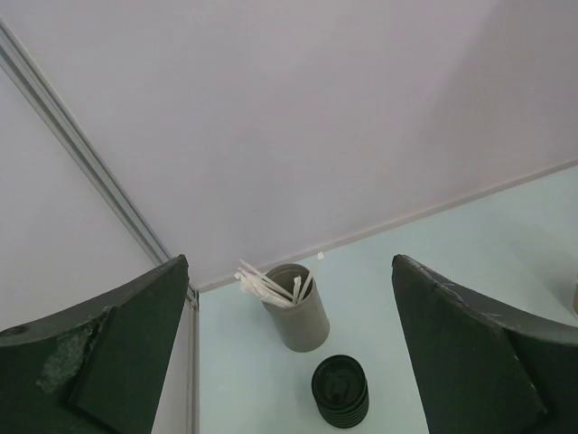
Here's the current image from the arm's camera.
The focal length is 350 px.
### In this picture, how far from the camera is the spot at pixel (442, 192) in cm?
88.1

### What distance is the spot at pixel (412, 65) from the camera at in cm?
67.2

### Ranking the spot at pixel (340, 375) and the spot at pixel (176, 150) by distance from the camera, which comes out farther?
spot at pixel (176, 150)

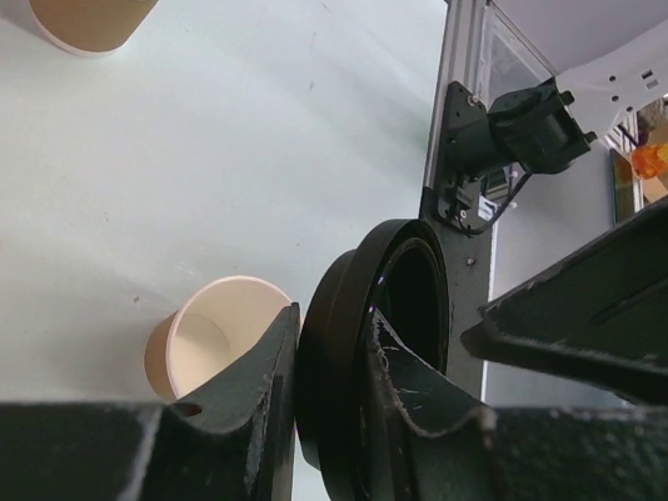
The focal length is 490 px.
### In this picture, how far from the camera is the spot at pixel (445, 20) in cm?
66.4

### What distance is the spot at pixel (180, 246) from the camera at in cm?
35.9

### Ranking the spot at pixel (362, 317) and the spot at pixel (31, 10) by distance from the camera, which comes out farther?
spot at pixel (31, 10)

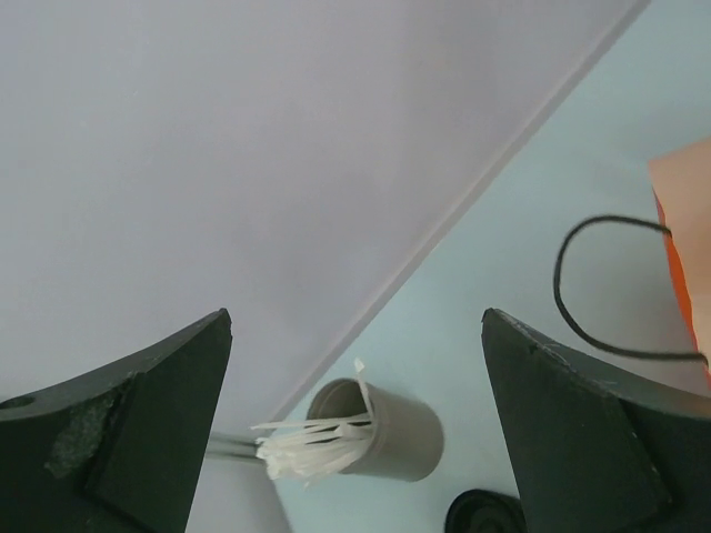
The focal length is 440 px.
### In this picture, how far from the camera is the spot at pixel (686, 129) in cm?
54.1

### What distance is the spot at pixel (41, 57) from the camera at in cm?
38.2

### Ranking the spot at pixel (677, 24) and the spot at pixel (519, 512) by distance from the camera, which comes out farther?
spot at pixel (677, 24)

